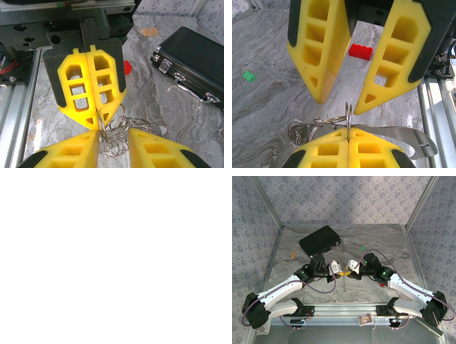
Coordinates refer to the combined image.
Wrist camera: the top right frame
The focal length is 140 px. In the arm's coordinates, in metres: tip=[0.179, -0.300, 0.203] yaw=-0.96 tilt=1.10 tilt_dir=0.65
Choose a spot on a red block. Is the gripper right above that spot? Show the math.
Red block: at (360, 51)
Going straight down, the gripper lands at: (357, 167)
Error right in the image ≈ 0.024 m
Error up in the image ≈ 0.275 m
Image right, in the arm's axes = (cos(yaw), sin(yaw)) = (cos(-0.96), sin(-0.96)) = (0.574, -0.819)
Image up, in the arm's axes = (-sin(yaw), cos(yaw)) = (0.819, 0.574)
Move = error right · image right + error up · image up = 0.024 · (0.574, -0.819) + 0.275 · (0.819, 0.574) = (0.239, 0.138) m
Goal = tip + move = (0.179, -0.300) + (0.239, 0.138) = (0.418, -0.162) m
Distance to move = √(0.239² + 0.138²) = 0.276 m
Lined up (within 0.02 m)? 0.276 ≥ 0.02, so no
